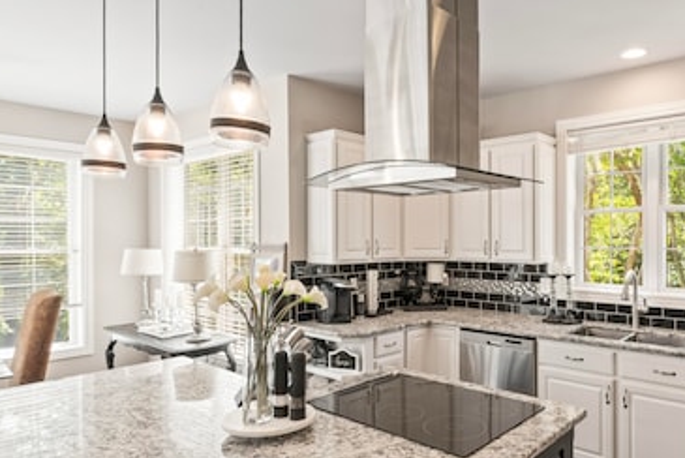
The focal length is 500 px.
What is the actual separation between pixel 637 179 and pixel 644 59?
81 centimetres

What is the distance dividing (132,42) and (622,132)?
3245 mm

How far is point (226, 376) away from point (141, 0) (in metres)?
1.96

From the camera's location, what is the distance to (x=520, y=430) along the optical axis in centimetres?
143

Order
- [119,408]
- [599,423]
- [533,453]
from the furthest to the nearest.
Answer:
[599,423], [119,408], [533,453]

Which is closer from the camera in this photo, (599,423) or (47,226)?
(599,423)

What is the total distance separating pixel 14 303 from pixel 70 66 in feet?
7.45

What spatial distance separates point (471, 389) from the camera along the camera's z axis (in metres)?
1.89

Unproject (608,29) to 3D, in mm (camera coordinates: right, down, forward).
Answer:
(1547, -1153, 2730)

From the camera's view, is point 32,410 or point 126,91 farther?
point 126,91

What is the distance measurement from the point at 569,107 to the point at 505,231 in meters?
1.06

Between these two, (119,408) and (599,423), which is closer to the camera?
(119,408)

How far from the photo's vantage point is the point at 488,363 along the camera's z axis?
3253 millimetres

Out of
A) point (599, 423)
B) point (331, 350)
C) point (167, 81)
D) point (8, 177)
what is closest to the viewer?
point (599, 423)

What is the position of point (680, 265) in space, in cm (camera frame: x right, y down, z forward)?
(233, 25, 308)

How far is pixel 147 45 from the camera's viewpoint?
350 centimetres

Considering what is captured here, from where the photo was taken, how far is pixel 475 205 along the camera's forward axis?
387cm

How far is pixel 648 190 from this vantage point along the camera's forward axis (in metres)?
3.24

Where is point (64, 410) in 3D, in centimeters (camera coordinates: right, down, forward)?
(-96, 65, 197)

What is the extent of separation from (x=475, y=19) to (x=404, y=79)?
0.42 metres

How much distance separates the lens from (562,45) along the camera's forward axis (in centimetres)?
301

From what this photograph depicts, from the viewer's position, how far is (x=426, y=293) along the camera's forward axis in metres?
4.41

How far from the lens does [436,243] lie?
13.6ft
